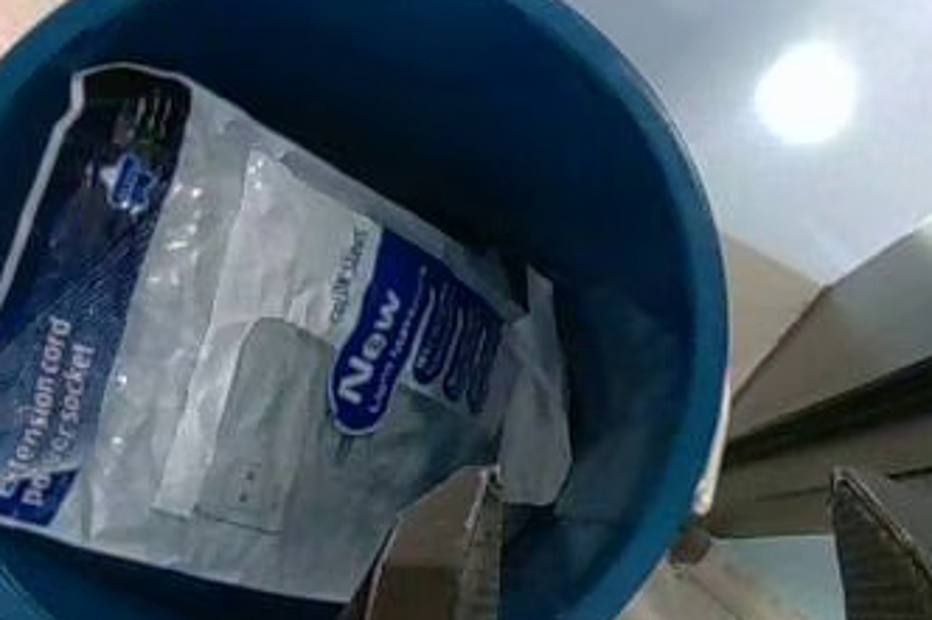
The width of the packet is seven inches.
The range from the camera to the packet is eighteen inches.
